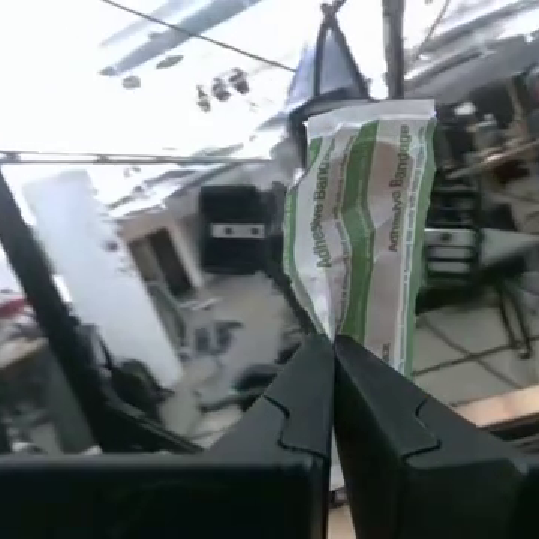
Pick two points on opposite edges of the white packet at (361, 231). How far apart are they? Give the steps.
Physical size ≈ 3.3 cm
Opposite edges: (285, 223), (421, 238)
Size in the image = √((421 - 285)² + (238 - 223)²) = 137 px
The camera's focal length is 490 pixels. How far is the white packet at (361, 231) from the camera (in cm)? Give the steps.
Distance = focal length · physical size / size in the image = 490 · 3.3 / 137 = 11.8 cm
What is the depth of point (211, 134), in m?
3.918
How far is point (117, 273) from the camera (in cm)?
355.9
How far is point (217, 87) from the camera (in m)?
3.838
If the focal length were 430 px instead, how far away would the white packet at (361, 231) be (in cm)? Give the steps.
Distance = focal length · physical size / size in the image = 430 · 3.3 / 137 = 10.4 cm
